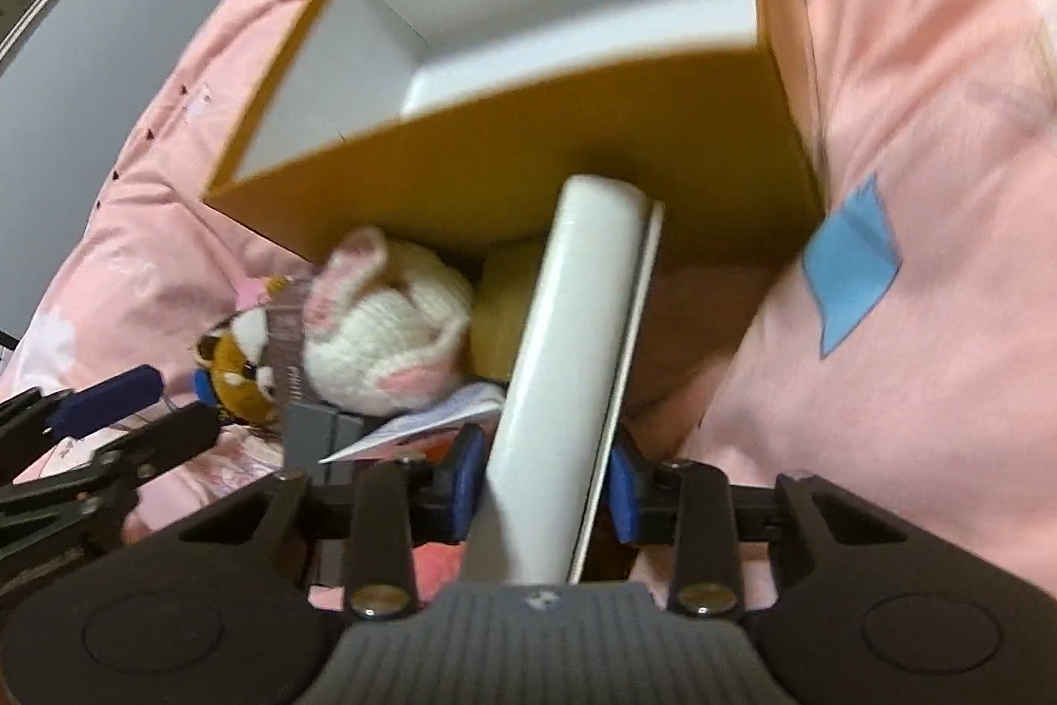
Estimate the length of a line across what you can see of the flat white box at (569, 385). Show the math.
True size ≈ 2.6 cm
Edges: (514, 373), (622, 398)
Apparent size = √((622 − 514)² + (398 − 373)²) = 111 px
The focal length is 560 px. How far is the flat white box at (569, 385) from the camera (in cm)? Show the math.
Distance from the camera = focal length × true size / apparent size = 560 × 2.6 / 111 = 13.1 cm
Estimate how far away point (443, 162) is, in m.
0.20
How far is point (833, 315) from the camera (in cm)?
13.7
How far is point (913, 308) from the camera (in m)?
0.11
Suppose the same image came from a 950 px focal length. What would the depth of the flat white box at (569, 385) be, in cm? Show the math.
Distance from the camera = focal length × true size / apparent size = 950 × 2.6 / 111 = 22.3 cm
